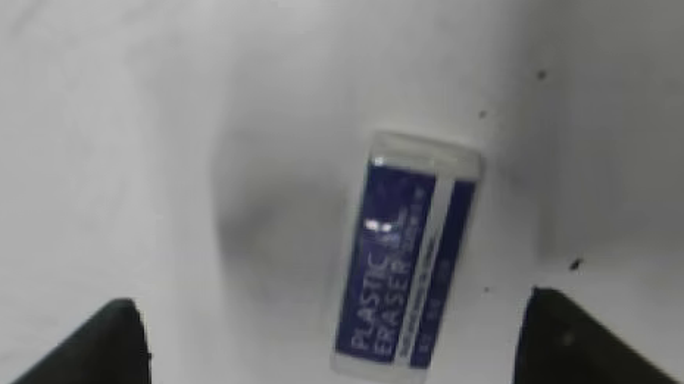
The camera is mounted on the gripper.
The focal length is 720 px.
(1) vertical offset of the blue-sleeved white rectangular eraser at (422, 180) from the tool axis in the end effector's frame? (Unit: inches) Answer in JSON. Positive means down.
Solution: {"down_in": -1.0}
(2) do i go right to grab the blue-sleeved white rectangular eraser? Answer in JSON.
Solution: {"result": true}
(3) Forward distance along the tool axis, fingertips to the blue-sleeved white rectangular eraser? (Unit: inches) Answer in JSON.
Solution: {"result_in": 0.6}
